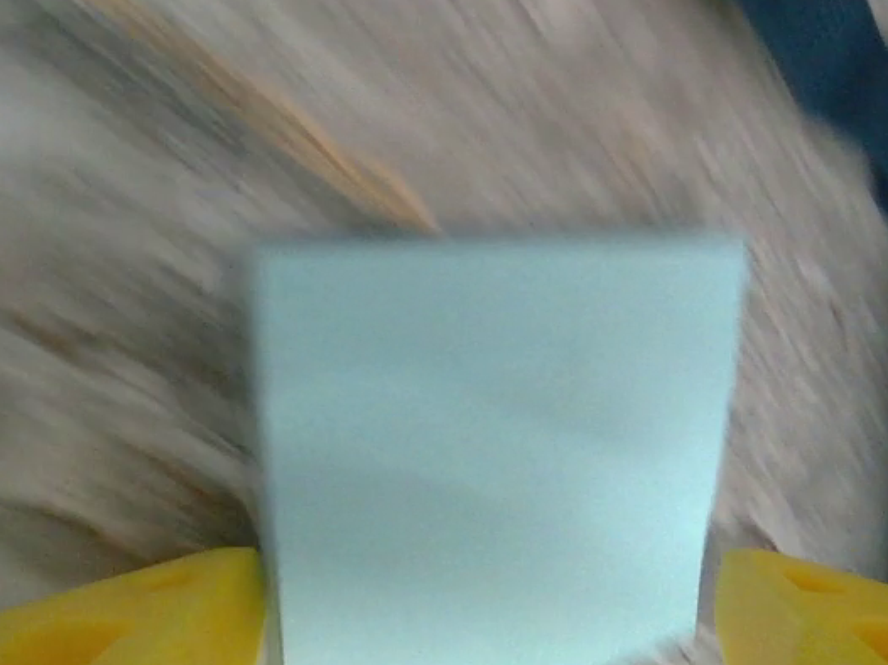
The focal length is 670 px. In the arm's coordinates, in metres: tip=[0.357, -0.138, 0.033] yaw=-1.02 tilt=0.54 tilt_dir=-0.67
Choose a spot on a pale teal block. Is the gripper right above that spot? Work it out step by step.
Pale teal block: at (490, 471)
Spot straight below the gripper: (475, 570)
Gap right in the picture ≈ 0.003 m
Gap up in the picture ≈ 0.016 m
Picture right, in the arm's axes = (cos(yaw), sin(yaw)) = (cos(-1.02), sin(-1.02)) = (0.523, -0.852)
Picture up, in the arm's axes = (-sin(yaw), cos(yaw)) = (0.852, 0.523)
Move = gap right · picture right + gap up · picture up = 0.003 · (0.523, -0.852) + 0.016 · (0.852, 0.523) = (0.015, 0.006) m
Target = tip + move = (0.357, -0.138) + (0.015, 0.006) = (0.372, -0.132) m
Distance to move = √(0.015² + 0.006²) = 0.016 m
Lined up (within 0.02 m)? 0.016 < 0.02, so yes
